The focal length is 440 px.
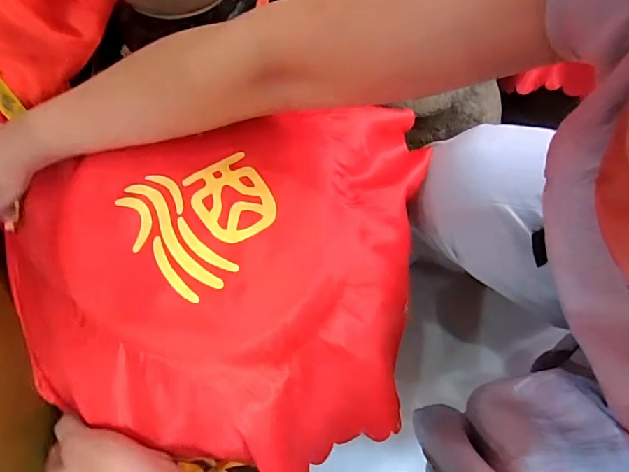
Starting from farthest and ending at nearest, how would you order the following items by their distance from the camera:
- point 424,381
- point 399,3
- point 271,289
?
point 424,381 → point 271,289 → point 399,3

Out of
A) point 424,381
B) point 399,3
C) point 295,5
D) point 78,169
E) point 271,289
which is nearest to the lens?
point 399,3

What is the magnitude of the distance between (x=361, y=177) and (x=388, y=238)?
0.06 meters

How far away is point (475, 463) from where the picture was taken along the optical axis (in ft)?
1.15

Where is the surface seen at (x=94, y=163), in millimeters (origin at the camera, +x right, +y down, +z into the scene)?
(-168, -55, 345)

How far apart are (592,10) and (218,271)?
252 mm

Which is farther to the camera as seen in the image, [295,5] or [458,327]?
[458,327]

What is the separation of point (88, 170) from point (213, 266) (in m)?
0.13

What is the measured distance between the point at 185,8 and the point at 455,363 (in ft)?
1.98

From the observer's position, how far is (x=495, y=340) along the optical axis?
0.69 meters

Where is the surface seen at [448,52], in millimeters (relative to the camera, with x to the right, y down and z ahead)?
(71, -98, 238)

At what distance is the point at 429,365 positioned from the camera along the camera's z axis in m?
0.69

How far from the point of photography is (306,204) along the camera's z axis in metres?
0.33

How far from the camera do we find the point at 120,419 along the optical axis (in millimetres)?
333

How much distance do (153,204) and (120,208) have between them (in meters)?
0.02

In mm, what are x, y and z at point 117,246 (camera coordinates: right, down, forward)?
(-141, 8, 321)

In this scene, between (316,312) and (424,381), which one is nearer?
(316,312)

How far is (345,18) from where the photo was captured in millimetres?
262

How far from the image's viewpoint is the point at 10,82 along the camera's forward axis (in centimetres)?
45.0

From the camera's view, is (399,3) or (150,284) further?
(150,284)

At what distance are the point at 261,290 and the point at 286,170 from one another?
0.09 metres

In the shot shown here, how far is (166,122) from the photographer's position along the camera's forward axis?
314mm

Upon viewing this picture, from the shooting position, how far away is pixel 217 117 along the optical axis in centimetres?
31.7
